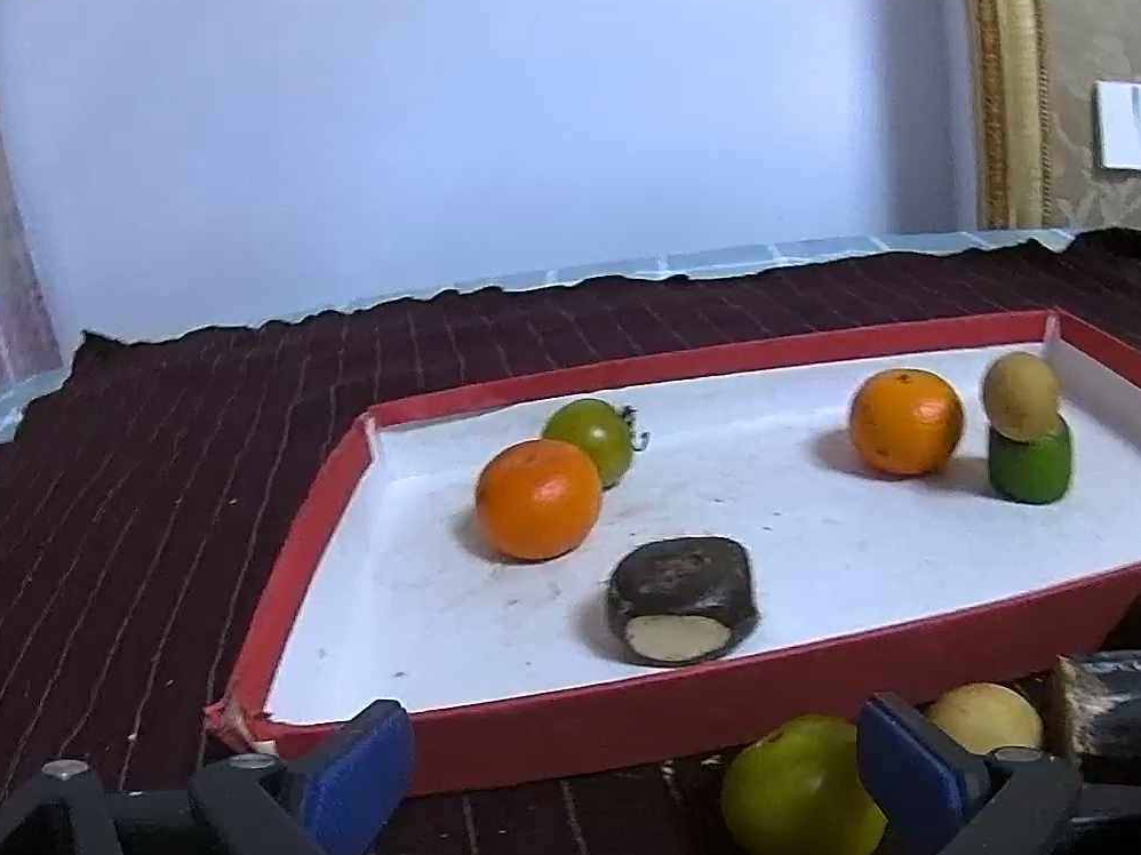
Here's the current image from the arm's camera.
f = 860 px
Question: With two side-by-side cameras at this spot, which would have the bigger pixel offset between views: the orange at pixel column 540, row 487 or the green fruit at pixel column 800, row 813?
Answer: the green fruit

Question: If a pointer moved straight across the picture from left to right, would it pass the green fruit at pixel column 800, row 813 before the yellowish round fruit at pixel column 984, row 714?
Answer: yes

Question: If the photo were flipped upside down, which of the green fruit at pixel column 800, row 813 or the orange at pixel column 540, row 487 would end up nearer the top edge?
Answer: the green fruit

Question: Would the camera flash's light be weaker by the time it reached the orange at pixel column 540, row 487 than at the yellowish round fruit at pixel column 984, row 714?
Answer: yes

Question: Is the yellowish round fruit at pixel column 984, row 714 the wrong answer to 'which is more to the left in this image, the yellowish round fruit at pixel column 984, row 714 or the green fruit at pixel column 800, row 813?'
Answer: yes

